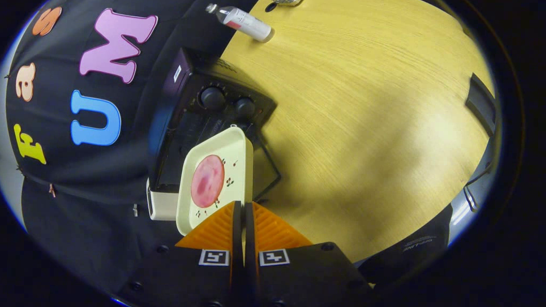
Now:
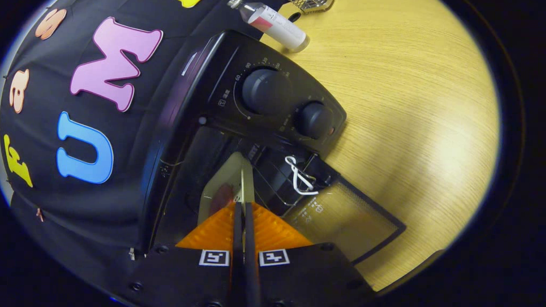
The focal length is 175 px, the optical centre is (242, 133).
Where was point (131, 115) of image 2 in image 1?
[135, 85]
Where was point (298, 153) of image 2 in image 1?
[240, 122]
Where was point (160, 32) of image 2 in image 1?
[155, 17]
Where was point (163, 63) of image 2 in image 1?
[159, 41]
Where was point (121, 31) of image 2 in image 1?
[120, 19]
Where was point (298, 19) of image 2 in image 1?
[273, 9]
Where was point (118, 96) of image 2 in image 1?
[123, 71]
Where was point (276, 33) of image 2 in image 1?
[245, 30]
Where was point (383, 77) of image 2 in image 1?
[305, 78]
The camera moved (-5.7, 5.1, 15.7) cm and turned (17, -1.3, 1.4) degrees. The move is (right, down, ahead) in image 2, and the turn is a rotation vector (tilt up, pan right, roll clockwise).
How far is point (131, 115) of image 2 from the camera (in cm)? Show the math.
Same point in image 1: (135, 85)
Lens distortion: too large to triangulate
Depth: about 58.2 cm
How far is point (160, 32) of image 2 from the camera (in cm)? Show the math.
Same point in image 1: (155, 17)
Lens distortion: too large to triangulate
Depth: about 51.3 cm
